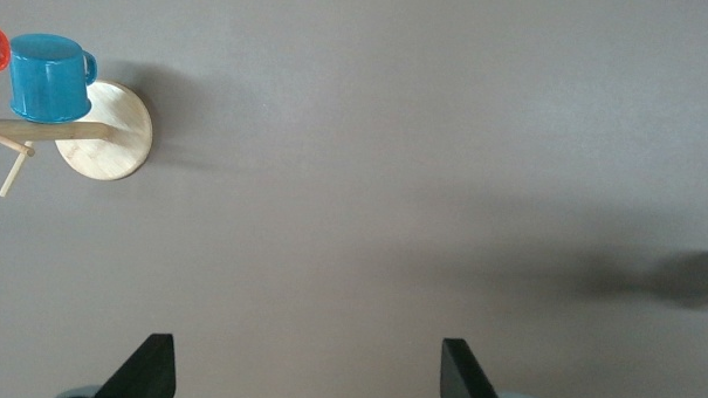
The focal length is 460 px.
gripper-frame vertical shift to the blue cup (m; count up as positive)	0.157
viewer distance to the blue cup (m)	0.445
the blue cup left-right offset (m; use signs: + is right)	-0.270
